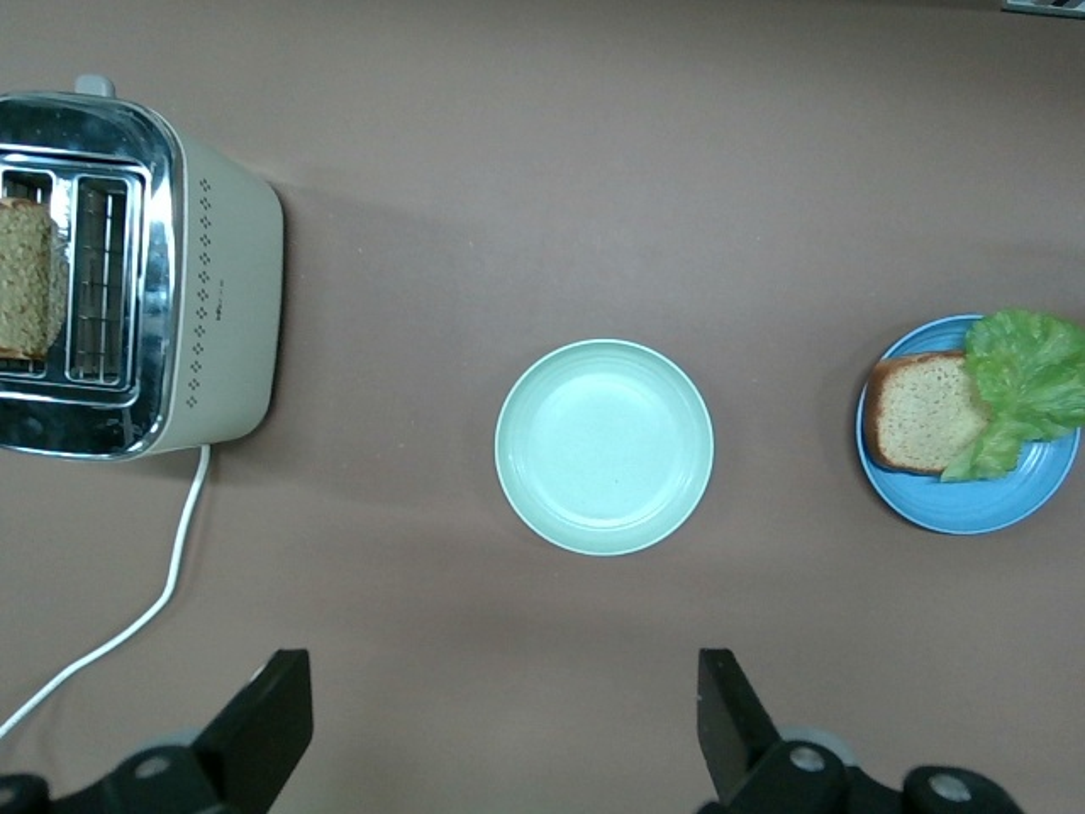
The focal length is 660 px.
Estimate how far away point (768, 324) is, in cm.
61.4
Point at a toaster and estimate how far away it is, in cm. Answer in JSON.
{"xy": [160, 360], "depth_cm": 45.1}
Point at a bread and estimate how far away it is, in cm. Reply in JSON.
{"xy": [924, 411], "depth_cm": 57.9}
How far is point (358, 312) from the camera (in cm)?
62.6
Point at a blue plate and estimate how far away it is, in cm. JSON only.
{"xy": [604, 428], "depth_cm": 61.9}
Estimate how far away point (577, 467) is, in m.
0.62
